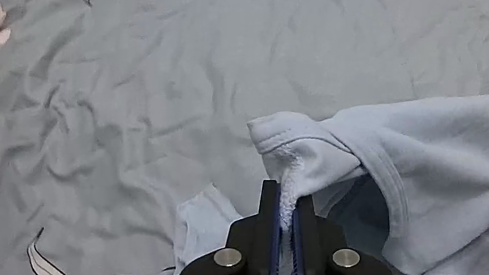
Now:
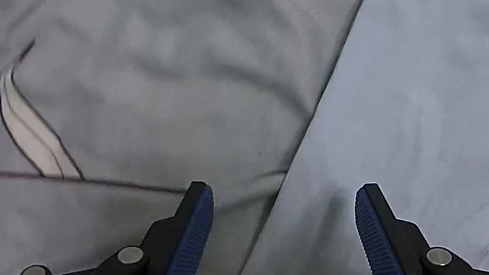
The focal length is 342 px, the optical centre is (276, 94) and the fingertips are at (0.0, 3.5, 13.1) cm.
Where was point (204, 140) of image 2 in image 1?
[131, 264]
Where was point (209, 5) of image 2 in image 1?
[120, 198]
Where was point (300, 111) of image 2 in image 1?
[168, 242]
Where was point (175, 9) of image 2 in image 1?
[106, 202]
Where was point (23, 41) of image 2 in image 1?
[37, 228]
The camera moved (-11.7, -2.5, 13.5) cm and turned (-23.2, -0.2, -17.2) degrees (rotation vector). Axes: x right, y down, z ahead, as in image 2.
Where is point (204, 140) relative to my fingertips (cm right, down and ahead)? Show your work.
Match in image 1: (131, 264)
Lens distortion: too large to triangulate
Depth ~ 15.0 cm
Right of the camera = (x - centre x) * depth / focal length = (204 - 276) * 15.0 / 342 = -3.2 cm
Down from the camera = (y - centre y) * depth / focal length = (140 - 94) * 15.0 / 342 = 2.0 cm
From the fingertips = (right, down, depth) - fingertips = (-3.2, 2.0, 15.0) - (0.0, 3.5, 13.1) = (-3.2, -1.5, 1.9) cm
Between the fingers? no
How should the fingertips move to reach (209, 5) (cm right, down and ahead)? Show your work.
Match in image 1: (120, 198)
Lens distortion: too large to triangulate
Depth ~ 15.5 cm
Right of the camera ~ -3.2 cm
Down from the camera ~ -4.2 cm
From the fingertips = (right, down, depth) - fingertips = (-3.2, -4.2, 15.5) - (0.0, 3.5, 13.1) = (-3.2, -7.7, 2.4) cm
Between the fingers? no
